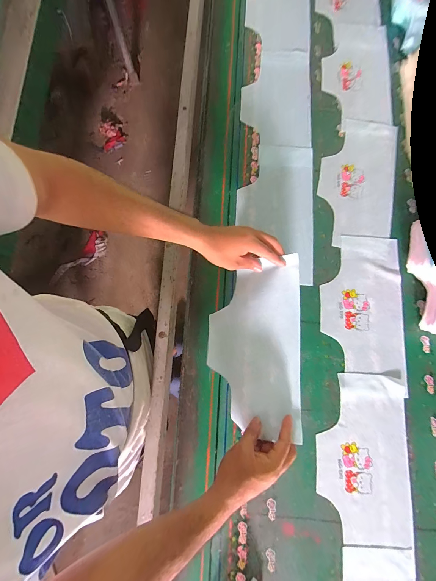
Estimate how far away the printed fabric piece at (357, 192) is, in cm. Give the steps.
Endpoints: (348, 120), (339, 246)
Physical span ≈ 28.7 cm
Span in the image = √((348 − 339)² + (246 − 120)²) = 126 px
Focal length ≈ 260 px
Distance from the camera = focal length × physical span / span in the image = 260 × 28.7 / 126 = 59.2 cm
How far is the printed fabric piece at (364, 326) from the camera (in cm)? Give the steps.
Endpoints: (342, 236), (405, 396)
Physical span ≈ 35.3 cm
Span in the image = √((405 − 342)² + (396 − 236)²) = 172 px
Distance from the camera = focal length × physical span / span in the image = 260 × 35.3 / 172 = 53.4 cm
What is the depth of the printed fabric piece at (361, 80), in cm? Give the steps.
Endpoints: (356, 25), (356, 120)
Physical span ≈ 24.4 cm
Span in the image = 120 − 25 = 95 px
Distance from the camera = focal length × physical span / span in the image = 260 × 24.4 / 95 = 66.8 cm
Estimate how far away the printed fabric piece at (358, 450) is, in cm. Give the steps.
Endpoints: (364, 373), (364, 546)
Physical span ≈ 31.7 cm
Span in the image = 546 − 373 = 173 px
Distance from the camera = focal length × physical span / span in the image = 260 × 31.7 / 173 = 47.6 cm
